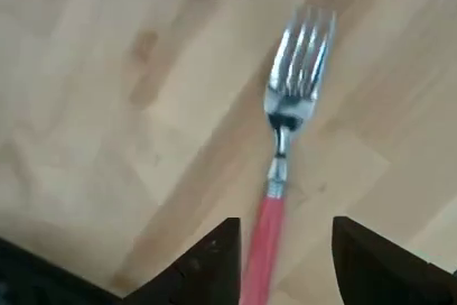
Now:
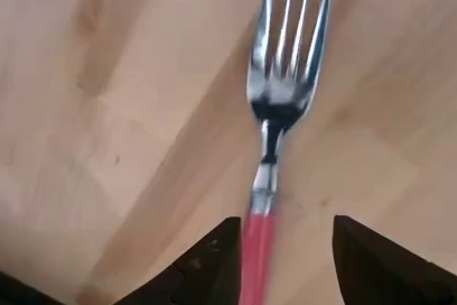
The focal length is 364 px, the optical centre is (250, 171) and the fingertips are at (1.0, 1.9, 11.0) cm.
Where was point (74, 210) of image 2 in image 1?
[117, 202]
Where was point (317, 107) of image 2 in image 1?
[316, 115]
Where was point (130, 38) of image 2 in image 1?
[175, 65]
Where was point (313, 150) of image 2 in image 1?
[313, 149]
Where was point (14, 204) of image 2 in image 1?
[65, 199]
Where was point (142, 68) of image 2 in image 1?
[183, 87]
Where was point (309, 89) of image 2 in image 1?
[311, 103]
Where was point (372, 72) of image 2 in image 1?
[357, 89]
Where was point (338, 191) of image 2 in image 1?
[332, 179]
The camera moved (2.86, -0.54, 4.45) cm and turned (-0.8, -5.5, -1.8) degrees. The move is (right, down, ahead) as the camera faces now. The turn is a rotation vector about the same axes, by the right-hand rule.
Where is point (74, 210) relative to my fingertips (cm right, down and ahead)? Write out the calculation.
Match in image 1: (117, 202)
Lens distortion: small
Corrected for the turn = (117, 202) rotated by (0.8, 5.5, 1.8) degrees = (155, 193)
Parallax in x = 155 - 74 = 81 px
Pixels from centre = 155 - 250 = -95 px
Depth = (focal length × move right - pixels from centre × move ahead) / parallax = (364 × 2.86 - (-95) × 4.45) / 81 = (1041.04 - (-422.75)) / 81 = 1463.79 / 81 = 18.1 cm
Right of the camera = (x - centre x) × depth / focal length = (74 - 250) × 18.1 / 364 = -8.8 cm
Down from the camera = (y - centre y) × depth / focal length = (210 - 171) × 18.1 / 364 = 1.9 cm
Offset = (right, down, depth) - fingertips = (-8.8, 1.9, 18.1) - (1.0, 1.9, 11.0) = (-9.8, 0.0, 7.1) cm
Would closing now pinch that exact spot? no
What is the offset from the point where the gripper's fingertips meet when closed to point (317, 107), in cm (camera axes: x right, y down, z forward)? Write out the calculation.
Match in image 1: (316, 115)
Lens distortion: small
Corrected for the turn = (316, 115) rotated by (0.8, 5.5, 1.8) degrees = (355, 111)
Parallax in x = 355 - 317 = 38 px
Pixels from centre = 355 - 250 = 105 px
Depth = (focal length × move right - pixels from centre × move ahead) / parallax = (364 × 2.86 - 105 × 4.45) / 38 = (1041.04 - 467.25) / 38 = 573.79 / 38 = 15.1 cm
Right of the camera = (x - centre x) × depth / focal length = (317 - 250) × 15.1 / 364 = 2.8 cm
Down from the camera = (y - centre y) × depth / focal length = (107 - 171) × 15.1 / 364 = -2.7 cm
Offset = (right, down, depth) - fingertips = (2.8, -2.7, 15.1) - (1.0, 1.9, 11.0) = (1.8, -4.6, 4.1) cm
Would closing now pinch that exact spot? no
